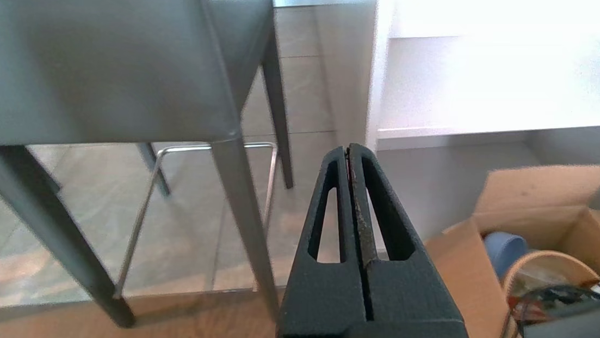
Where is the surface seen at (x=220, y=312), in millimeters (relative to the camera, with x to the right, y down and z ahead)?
(-185, 335, 828)

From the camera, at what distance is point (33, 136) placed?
45.3 centimetres

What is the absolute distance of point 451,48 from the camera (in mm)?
721

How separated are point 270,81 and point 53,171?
896mm

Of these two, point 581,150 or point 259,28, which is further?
point 581,150

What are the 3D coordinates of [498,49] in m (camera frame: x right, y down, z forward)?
(0.418, -0.252, 0.707)

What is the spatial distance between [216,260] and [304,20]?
1.527 m

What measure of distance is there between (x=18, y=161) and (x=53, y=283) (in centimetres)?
54.8

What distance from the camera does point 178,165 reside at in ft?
3.922

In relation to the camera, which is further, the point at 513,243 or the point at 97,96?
the point at 513,243

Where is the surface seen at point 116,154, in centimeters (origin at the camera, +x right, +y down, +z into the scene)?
(-64.6, -5.3, 126.8)

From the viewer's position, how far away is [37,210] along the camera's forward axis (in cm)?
56.3

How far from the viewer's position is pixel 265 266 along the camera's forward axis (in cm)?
64.5

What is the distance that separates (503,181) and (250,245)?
48.4cm

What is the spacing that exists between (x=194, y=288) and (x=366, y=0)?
0.751 metres

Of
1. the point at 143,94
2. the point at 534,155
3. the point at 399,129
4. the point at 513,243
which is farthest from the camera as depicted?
the point at 534,155

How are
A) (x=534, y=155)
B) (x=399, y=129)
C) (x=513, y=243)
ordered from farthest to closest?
(x=534, y=155)
(x=513, y=243)
(x=399, y=129)

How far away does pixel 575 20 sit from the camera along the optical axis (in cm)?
74.4

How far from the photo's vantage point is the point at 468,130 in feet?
1.810

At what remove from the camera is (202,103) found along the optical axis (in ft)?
1.343

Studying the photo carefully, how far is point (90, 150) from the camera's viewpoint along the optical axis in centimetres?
129.2

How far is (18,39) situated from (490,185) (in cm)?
72.3

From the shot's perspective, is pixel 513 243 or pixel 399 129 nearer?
pixel 399 129
